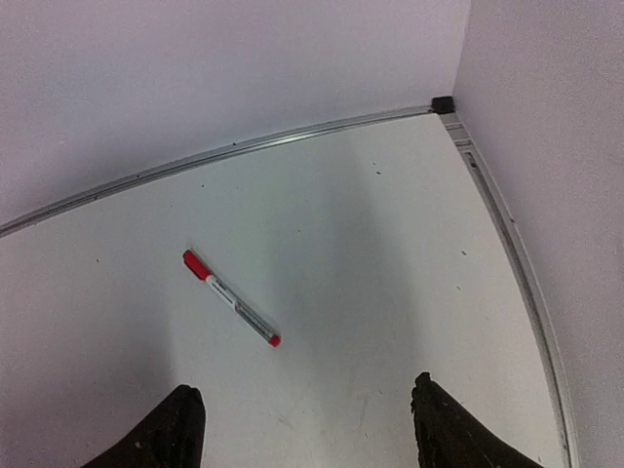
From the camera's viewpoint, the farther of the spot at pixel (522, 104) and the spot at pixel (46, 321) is the spot at pixel (46, 321).
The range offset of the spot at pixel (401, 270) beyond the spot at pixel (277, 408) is 4.1 centimetres.
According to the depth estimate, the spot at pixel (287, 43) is 31.9 centimetres from the camera.
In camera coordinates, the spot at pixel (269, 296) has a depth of 32.5 centimetres.
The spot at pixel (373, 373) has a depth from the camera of 27.7 centimetres.
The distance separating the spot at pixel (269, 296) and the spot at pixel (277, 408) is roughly 10.8 centimetres.
